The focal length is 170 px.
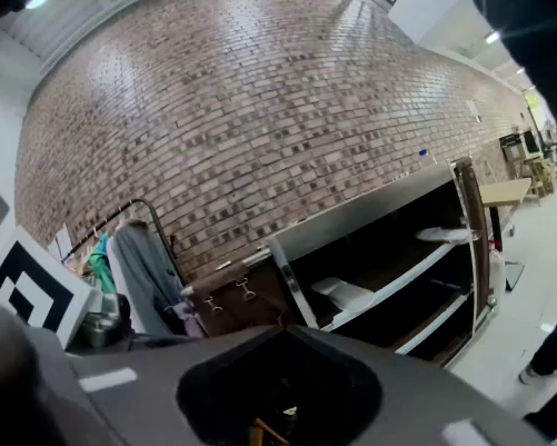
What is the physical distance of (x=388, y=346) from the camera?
1.532 ft

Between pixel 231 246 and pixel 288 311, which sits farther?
pixel 231 246

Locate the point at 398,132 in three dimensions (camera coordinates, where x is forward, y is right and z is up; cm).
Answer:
(98.9, 84.6, 67.6)

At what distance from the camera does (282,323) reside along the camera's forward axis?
1.362 feet

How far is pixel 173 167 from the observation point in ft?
2.943

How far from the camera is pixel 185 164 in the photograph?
901 mm

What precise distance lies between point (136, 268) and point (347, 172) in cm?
112.0

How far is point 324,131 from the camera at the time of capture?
3.139 feet

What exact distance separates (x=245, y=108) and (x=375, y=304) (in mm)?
1183

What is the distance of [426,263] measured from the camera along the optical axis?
459mm

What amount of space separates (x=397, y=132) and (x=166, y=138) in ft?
5.035

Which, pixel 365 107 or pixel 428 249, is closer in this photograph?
pixel 428 249

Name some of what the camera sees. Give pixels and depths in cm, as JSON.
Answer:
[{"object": "dark metal shelf", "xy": [295, 288], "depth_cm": 40.0}]

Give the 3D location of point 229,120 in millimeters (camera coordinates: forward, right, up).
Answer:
(927, -293, 613)

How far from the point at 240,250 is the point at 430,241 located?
915 millimetres

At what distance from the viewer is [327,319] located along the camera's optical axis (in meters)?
0.446

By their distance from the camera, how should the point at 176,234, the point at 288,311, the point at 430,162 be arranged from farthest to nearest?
1. the point at 176,234
2. the point at 430,162
3. the point at 288,311

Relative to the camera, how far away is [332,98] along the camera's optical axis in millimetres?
974
